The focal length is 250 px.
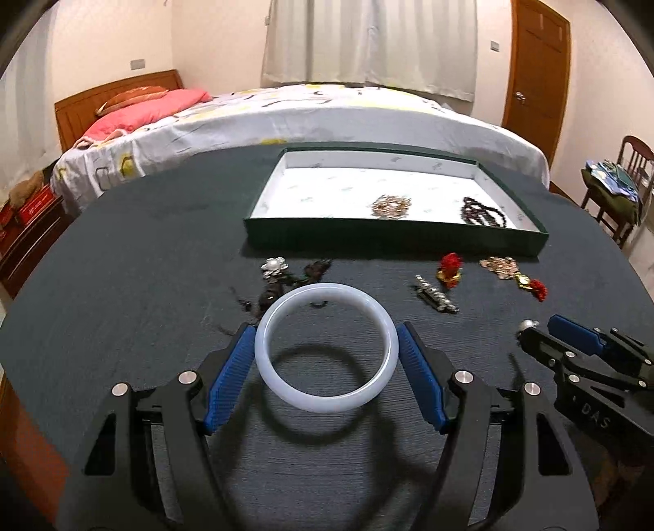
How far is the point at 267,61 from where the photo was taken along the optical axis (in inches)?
57.23

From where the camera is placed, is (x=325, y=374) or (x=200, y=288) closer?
(x=325, y=374)

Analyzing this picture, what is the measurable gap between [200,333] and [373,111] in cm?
60.8

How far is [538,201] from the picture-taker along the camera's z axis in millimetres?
341

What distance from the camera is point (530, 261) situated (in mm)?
220

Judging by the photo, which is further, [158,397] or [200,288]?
[200,288]

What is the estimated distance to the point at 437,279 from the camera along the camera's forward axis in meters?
0.20

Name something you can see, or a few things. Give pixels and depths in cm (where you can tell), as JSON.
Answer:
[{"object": "white bangle", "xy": [325, 346]}, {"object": "green tray", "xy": [393, 239], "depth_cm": 21.8}]

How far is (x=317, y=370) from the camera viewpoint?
0.15 meters

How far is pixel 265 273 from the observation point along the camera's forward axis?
0.679 feet

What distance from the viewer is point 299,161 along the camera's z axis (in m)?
0.37

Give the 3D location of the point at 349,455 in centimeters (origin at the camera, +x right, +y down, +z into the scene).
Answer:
(1.2, 10.4, 10.7)

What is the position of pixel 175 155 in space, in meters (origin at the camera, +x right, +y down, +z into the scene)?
(-0.455, -0.327, 0.607)

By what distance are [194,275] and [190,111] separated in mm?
1154

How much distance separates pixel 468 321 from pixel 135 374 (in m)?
0.26

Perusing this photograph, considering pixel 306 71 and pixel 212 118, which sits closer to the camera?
pixel 212 118

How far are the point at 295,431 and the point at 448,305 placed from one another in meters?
0.14

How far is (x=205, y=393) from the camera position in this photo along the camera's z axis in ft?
0.22
